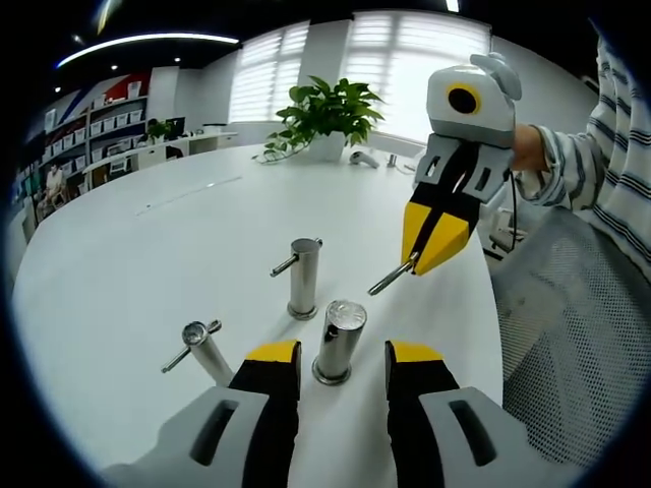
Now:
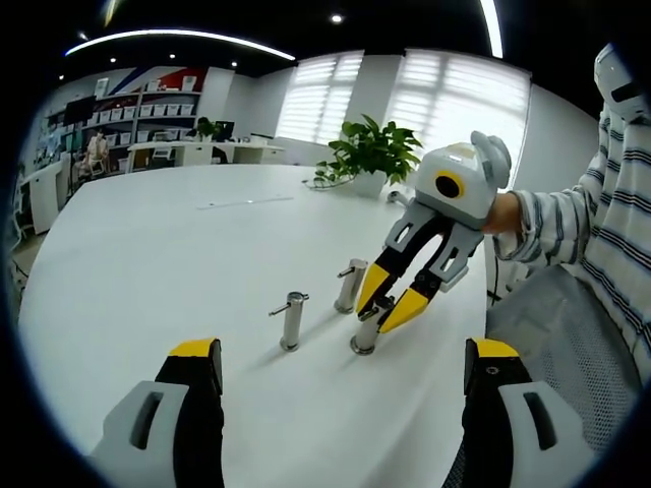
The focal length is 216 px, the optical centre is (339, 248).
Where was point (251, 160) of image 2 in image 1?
[207, 149]
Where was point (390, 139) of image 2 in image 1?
[343, 98]
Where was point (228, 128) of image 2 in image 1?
[179, 124]
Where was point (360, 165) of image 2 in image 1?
[314, 129]
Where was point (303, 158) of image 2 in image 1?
[259, 137]
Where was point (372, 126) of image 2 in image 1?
[322, 86]
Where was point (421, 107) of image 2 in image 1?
[375, 67]
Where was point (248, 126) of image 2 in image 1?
[200, 118]
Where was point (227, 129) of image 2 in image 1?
[178, 126]
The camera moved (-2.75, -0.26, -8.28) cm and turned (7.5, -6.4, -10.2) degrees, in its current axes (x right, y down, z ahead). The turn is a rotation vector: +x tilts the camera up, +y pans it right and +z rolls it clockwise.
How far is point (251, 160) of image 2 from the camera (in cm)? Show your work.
Same point in image 1: (207, 149)
Lens distortion: too large to triangulate
Depth ≈ 308.1 cm
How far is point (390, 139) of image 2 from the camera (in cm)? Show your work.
Same point in image 1: (343, 98)
Lens distortion: too large to triangulate
Depth ≈ 82.7 cm
